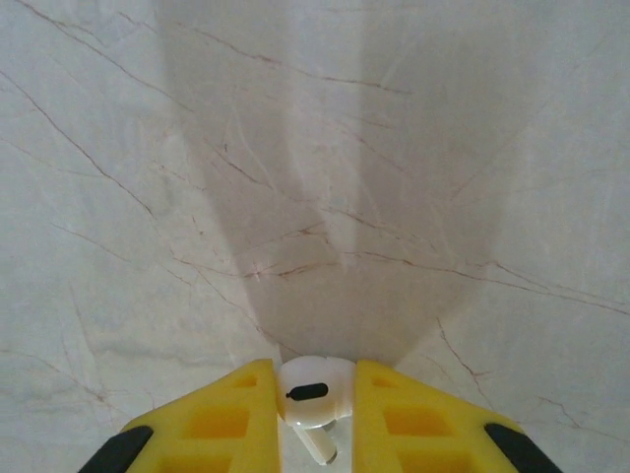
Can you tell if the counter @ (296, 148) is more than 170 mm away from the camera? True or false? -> false
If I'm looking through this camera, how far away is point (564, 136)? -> 67 mm
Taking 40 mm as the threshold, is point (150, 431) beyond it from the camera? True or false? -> true
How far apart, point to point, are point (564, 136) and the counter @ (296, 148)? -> 49 mm
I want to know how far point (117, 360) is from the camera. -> 111 mm
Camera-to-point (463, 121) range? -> 70 mm
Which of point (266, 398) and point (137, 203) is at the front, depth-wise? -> point (266, 398)
